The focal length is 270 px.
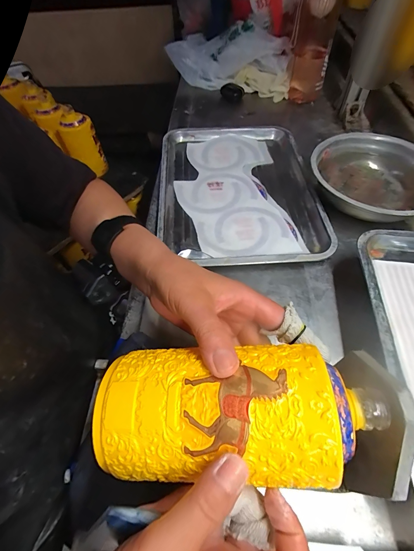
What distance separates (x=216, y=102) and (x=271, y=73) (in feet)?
0.468

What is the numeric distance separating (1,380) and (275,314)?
0.610 ft

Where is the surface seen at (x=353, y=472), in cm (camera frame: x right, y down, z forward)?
(11.8, 15.9, 21.8)

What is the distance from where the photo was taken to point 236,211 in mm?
446

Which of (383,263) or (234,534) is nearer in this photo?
(234,534)

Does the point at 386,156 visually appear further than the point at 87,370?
Yes

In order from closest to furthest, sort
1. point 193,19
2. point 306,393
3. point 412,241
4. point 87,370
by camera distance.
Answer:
point 306,393 < point 87,370 < point 412,241 < point 193,19

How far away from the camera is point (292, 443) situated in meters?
0.151

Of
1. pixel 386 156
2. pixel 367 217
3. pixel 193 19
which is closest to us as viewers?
pixel 367 217

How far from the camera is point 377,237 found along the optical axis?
1.130 feet

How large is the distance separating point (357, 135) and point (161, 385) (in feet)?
1.782

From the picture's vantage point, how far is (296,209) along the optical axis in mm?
447

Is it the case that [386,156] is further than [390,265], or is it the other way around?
[386,156]

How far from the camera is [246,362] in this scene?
180mm

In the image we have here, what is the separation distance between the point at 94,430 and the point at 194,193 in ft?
1.255

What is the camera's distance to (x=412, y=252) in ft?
1.121

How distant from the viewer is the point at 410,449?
6.55 inches

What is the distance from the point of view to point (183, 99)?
680 mm

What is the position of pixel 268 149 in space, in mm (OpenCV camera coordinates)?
(122, -248, 536)

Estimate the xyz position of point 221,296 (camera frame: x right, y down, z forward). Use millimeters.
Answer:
(11, 17, 219)

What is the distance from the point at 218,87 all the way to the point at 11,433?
792 millimetres

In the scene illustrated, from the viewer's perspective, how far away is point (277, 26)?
587mm

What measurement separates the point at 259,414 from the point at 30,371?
5.56 inches
